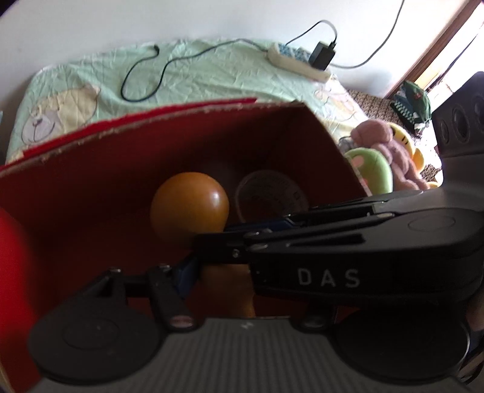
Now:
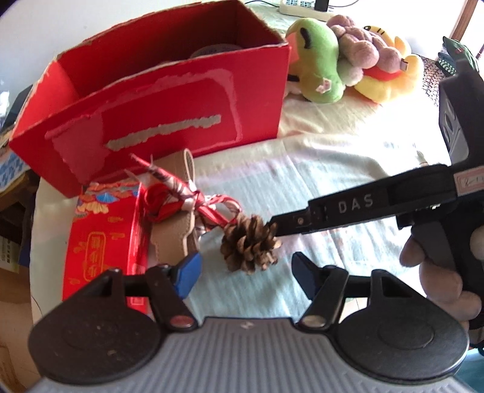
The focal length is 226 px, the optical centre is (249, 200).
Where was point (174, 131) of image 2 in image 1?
hidden
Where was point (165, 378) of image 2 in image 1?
on the gripper
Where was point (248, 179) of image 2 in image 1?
hidden
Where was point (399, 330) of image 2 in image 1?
on the gripper
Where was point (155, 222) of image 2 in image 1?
out of view
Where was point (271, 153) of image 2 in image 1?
hidden
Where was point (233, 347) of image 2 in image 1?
on the gripper
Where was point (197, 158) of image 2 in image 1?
hidden
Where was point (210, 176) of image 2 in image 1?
hidden
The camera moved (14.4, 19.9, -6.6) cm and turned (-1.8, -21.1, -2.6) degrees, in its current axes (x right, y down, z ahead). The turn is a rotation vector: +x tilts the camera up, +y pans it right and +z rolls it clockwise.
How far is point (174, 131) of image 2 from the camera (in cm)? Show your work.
Match in image 1: hidden, so can't triangulate
Depth by eye ≈ 20.9 cm
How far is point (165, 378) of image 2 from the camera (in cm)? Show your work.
Match in image 1: it moves with the camera, so can't triangulate
Depth by eye ≈ 3.7 cm
